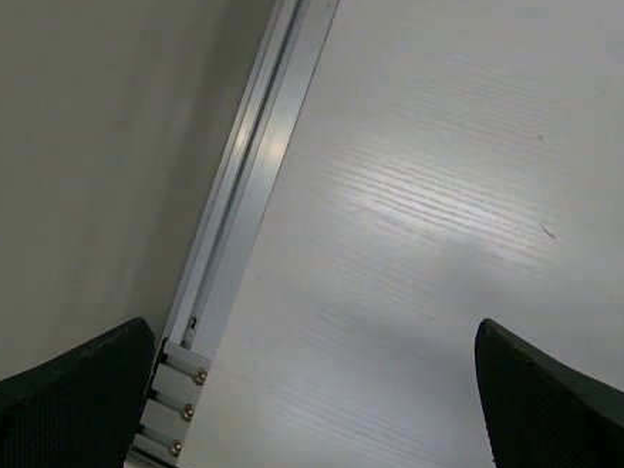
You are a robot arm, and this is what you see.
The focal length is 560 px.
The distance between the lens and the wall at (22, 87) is 0.446 meters.
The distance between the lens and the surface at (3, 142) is 0.449 meters.
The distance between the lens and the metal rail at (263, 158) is 0.391 meters.
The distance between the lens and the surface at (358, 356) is 0.366 meters.
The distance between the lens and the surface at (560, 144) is 0.337 meters.
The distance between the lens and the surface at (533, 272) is 0.338 meters.
